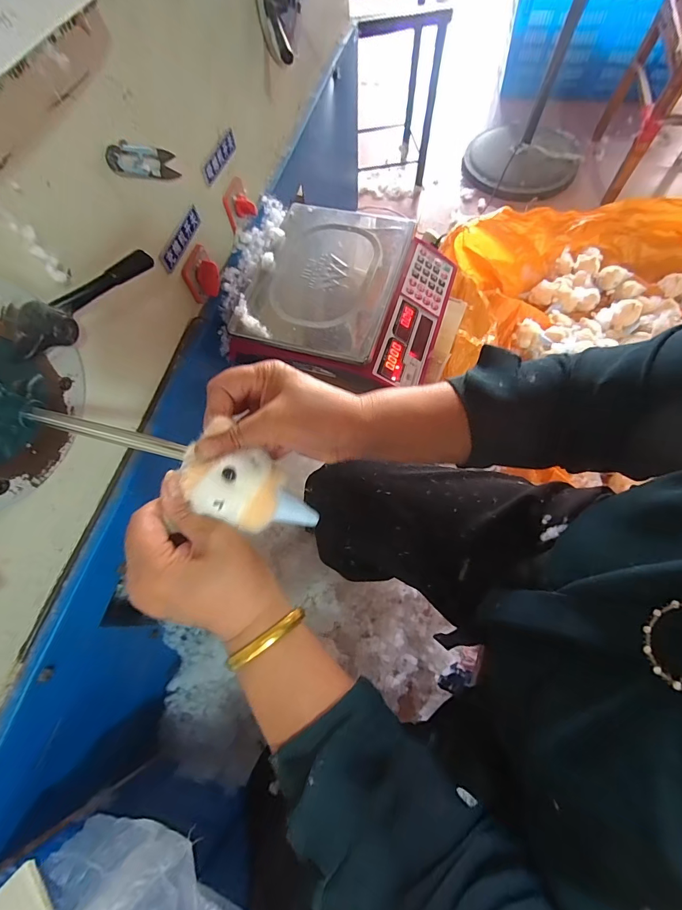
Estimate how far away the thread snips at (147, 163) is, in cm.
42.8
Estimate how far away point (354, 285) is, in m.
0.60
